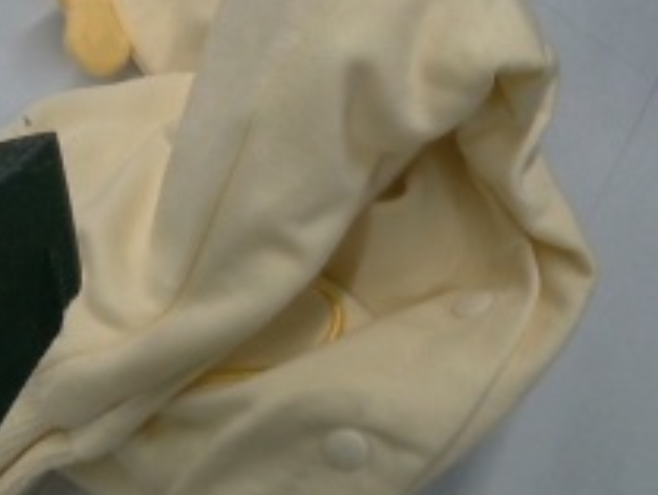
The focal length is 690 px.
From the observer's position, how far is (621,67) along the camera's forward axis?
0.907 feet

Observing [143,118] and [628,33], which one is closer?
[143,118]

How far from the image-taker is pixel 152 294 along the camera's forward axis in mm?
143

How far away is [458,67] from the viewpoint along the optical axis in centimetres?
12.4

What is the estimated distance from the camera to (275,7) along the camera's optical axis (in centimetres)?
13.0

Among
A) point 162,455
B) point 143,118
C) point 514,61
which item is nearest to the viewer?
point 514,61

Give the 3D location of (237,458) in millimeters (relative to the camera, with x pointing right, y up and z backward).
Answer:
(-18, -42, -139)

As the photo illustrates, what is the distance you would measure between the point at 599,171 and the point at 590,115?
0.026m

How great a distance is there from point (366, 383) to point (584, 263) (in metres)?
0.051

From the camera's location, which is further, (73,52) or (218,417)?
(73,52)

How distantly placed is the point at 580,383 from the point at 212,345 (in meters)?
0.133

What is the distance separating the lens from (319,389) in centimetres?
13.5

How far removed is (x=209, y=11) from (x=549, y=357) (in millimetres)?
141

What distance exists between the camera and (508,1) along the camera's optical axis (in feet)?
0.422

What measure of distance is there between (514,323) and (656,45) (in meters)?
0.208

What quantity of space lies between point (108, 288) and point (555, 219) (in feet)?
0.306

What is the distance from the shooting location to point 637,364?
22.3 cm

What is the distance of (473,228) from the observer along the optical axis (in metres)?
0.157

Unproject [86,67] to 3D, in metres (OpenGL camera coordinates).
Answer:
(-0.071, 0.053, -0.205)

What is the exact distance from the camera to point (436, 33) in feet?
0.416

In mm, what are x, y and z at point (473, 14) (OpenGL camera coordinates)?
(28, 44, -127)

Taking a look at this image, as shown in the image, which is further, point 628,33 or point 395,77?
point 628,33

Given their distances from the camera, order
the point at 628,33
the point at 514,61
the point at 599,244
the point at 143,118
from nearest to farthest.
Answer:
the point at 514,61, the point at 143,118, the point at 599,244, the point at 628,33
